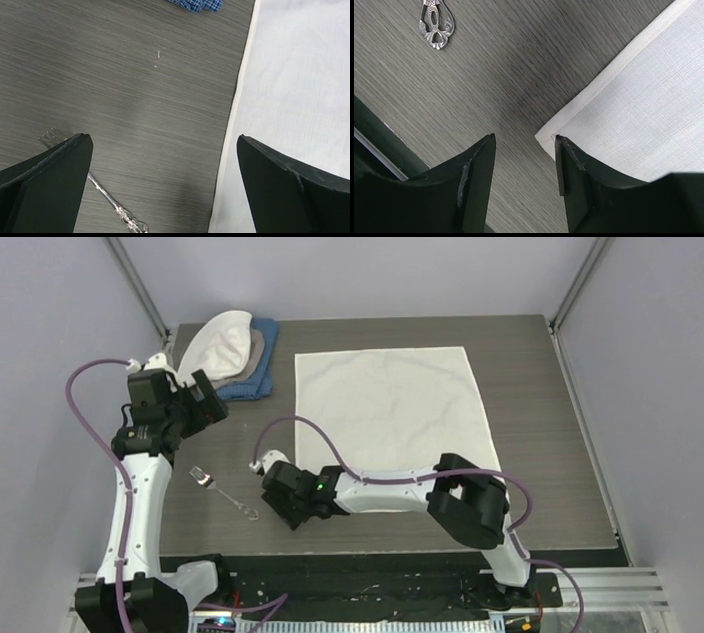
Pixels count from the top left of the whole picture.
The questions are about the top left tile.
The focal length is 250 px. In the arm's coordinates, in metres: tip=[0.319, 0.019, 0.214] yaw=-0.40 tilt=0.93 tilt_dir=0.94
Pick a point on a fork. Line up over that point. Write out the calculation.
Fork: at (114, 207)
Spot straight below the gripper: (121, 125)
Gap right in the picture: about -0.009 m
Gap up in the picture: about -0.110 m
Picture right, in the arm's axes = (cos(yaw), sin(yaw)) = (cos(-0.40), sin(-0.40)) = (0.921, -0.389)
Picture up, in the arm's axes = (-sin(yaw), cos(yaw)) = (0.389, 0.921)
Move = gap right * picture right + gap up * picture up = -0.009 * (0.921, -0.389) + (-0.110) * (0.389, 0.921) = (-0.051, -0.098) m
Target = tip + move = (0.319, 0.019) + (-0.051, -0.098) = (0.268, -0.079) m
Length of the move = sqrt((-0.051)^2 + (-0.098)^2) = 0.110 m
Lined up before moving (within 0.02 m)? 0.110 >= 0.02, so no
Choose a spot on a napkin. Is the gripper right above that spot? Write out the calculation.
Napkin: at (311, 80)
Spot straight below the gripper: (121, 125)
Gap right in the picture: about 0.323 m
Gap up in the picture: about 0.071 m
Picture right, in the arm's axes = (cos(yaw), sin(yaw)) = (cos(-0.40), sin(-0.40)) = (0.921, -0.389)
Picture up, in the arm's axes = (-sin(yaw), cos(yaw)) = (0.389, 0.921)
Move = gap right * picture right + gap up * picture up = 0.323 * (0.921, -0.389) + 0.071 * (0.389, 0.921) = (0.325, -0.060) m
Target = tip + move = (0.319, 0.019) + (0.325, -0.060) = (0.644, -0.041) m
Length of the move = sqrt(0.325^2 + (-0.060)^2) = 0.330 m
Lined up (within 0.02 m)? 0.330 >= 0.02, so no
